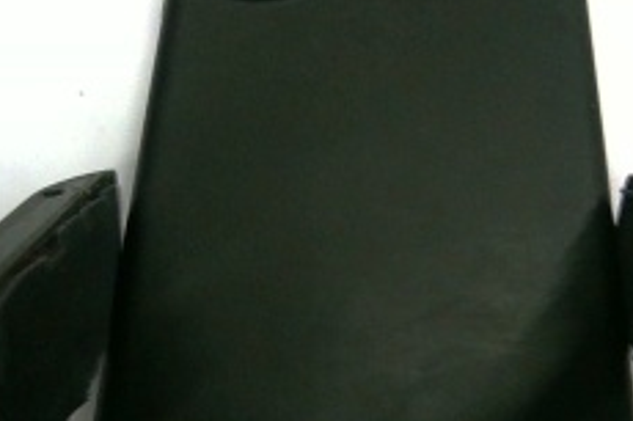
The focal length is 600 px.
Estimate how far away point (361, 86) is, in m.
0.094
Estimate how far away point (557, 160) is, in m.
0.091
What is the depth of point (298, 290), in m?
0.083
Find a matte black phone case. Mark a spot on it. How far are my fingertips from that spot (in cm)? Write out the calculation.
Where the fingertips would meet: at (361, 227), depth ≈ 11.4 cm
Matte black phone case: at (370, 350), depth ≈ 8.1 cm
Ahead = object depth − fingertip depth = 8.1 − 11.4 = -3.3 cm
Right of the fingertips ≈ -0.2 cm
Down from the fingertips ≈ 1.5 cm
Distance = √(ahead² + right² + down²) = √((-3.3)² + (-0.2)² + 1.5²) = 3.6 cm
